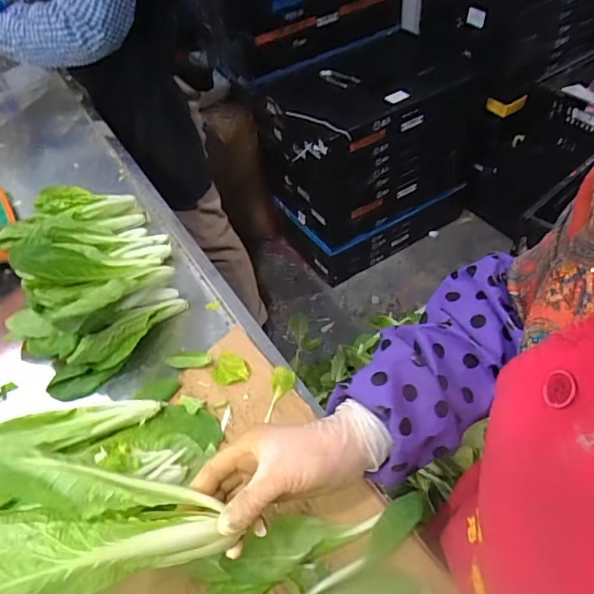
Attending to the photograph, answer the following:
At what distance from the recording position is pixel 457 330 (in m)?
0.379

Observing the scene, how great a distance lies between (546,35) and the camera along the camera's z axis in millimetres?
1292

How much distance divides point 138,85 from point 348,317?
2.959 feet

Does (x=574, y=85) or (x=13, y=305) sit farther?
(x=574, y=85)

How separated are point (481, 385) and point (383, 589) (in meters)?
0.186

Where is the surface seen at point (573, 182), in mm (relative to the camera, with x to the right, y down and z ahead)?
(612, -252, 1081)

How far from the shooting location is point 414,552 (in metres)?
0.413

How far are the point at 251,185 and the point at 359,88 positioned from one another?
444 millimetres

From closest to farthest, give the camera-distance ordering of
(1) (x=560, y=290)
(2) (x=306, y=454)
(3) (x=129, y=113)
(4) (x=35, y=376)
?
(1) (x=560, y=290) < (2) (x=306, y=454) < (4) (x=35, y=376) < (3) (x=129, y=113)

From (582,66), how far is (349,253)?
34.23 inches

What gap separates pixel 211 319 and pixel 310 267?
1.057 metres

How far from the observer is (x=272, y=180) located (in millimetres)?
1588

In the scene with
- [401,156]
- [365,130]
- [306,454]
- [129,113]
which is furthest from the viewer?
[401,156]

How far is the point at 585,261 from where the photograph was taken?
0.255m

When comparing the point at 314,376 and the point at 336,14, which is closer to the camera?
the point at 314,376

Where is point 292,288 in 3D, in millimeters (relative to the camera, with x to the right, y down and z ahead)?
(-14, -29, 1642)

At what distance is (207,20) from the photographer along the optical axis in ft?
4.186

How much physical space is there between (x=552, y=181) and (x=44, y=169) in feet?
5.125

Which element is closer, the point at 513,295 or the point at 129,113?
the point at 513,295

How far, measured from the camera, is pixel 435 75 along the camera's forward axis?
139.4cm

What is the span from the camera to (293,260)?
66.55 inches

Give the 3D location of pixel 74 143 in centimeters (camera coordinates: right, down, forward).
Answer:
(-46.8, -32.2, 102.8)

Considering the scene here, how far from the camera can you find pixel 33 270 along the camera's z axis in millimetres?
552
